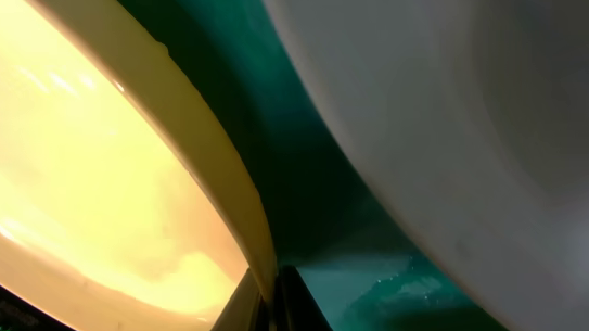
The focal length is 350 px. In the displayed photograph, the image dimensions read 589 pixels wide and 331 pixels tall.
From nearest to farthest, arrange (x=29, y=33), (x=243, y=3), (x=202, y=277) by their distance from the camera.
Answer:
(x=243, y=3) < (x=29, y=33) < (x=202, y=277)

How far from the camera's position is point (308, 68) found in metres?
0.06

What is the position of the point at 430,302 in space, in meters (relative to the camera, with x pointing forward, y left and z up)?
(0.089, -0.033, -0.033)

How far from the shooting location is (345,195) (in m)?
0.08

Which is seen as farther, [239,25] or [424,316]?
[424,316]

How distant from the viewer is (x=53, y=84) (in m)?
0.09

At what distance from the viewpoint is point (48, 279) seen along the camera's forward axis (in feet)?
0.52

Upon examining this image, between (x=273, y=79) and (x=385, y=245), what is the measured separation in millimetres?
46

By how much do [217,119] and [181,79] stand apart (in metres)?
0.01

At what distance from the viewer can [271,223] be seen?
3.71 inches

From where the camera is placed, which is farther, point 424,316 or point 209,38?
point 424,316

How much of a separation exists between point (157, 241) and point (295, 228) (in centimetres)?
5.9

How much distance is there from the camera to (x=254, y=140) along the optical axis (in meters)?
0.08

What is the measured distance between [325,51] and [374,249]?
1.91 inches

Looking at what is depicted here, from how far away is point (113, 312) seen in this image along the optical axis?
157mm

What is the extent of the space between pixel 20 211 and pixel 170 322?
8.4 centimetres

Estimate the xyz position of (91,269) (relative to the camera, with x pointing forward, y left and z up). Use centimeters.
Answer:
(15.7, 9.3, -4.8)

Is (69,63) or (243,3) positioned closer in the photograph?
(243,3)

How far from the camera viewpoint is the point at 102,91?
8.8 cm

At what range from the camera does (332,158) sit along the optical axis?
2.93 inches

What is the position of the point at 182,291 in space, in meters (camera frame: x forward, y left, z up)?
(0.137, 0.044, -0.050)

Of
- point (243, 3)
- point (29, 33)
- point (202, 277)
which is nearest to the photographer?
point (243, 3)

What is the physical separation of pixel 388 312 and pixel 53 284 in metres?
0.15
